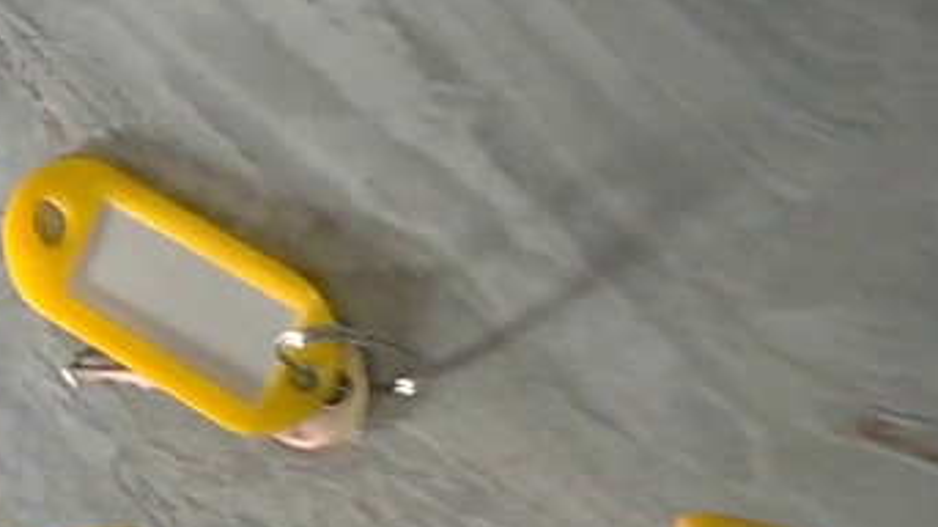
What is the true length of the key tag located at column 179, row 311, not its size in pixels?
5.3 cm
